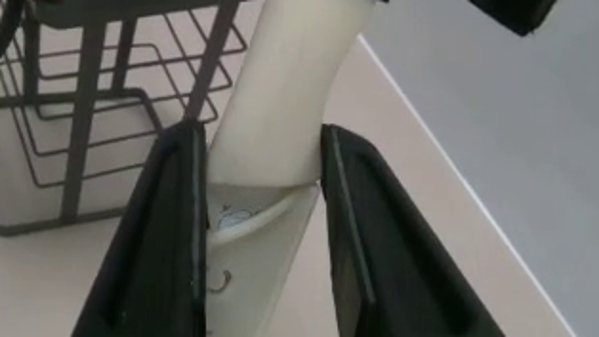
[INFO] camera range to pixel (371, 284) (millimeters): 90
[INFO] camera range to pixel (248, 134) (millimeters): 108
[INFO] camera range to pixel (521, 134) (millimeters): 603
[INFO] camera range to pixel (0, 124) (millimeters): 474
